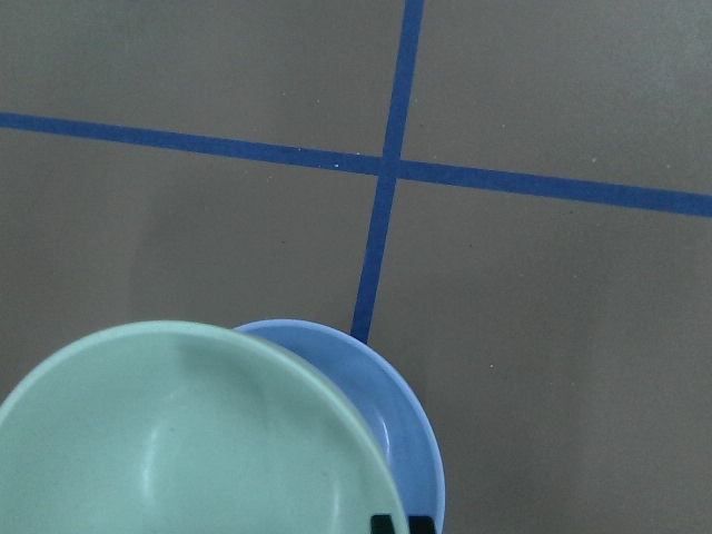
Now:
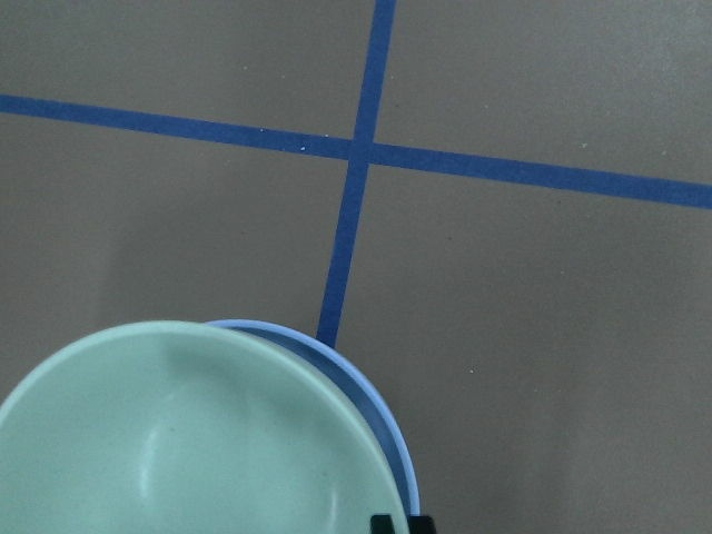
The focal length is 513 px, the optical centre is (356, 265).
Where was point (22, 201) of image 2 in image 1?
[85, 215]
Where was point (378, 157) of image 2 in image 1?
[405, 173]
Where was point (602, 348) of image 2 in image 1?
[612, 345]
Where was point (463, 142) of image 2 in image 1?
[482, 159]
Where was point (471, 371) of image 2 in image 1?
[491, 366]
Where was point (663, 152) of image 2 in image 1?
[667, 166]
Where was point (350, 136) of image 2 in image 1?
[380, 154]
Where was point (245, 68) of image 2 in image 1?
[284, 93]
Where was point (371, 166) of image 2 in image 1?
[398, 181]
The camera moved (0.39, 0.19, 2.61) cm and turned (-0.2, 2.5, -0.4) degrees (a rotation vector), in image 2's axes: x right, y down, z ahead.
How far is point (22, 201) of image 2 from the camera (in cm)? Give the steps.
Same point in image 1: (85, 215)
Lens distortion: small
Corrected for the turn = (85, 215) rotated by (0.2, -2.5, 0.4) degrees = (56, 210)
Parallax in x = 56 − 22 = 34 px
Pixels from centre = 56 − 356 = -300 px
Depth = (focal length × move right − pixels from centre × move ahead) ÷ parallax = (513 × 0.39 − (-300) × 2.61) ÷ 34 = (200.07 − (-783)) ÷ 34 = 983.07 ÷ 34 = 28.9 cm
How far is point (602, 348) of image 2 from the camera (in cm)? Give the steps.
Same point in image 1: (612, 345)
Lens distortion: small
Corrected for the turn = (612, 345) rotated by (0.2, -2.5, 0.4) degrees = (584, 343)
Parallax in x = 584 − 602 = -18 px
Pixels from centre = 584 − 356 = 228 px
Depth = (focal length × move right − pixels from centre × move ahead) ÷ parallax = (513 × 0.39 − 228 × 2.61) ÷ (-18) = (200.07 − 595.08) ÷ (-18) = -395.01 ÷ (-18) = 21.9 cm
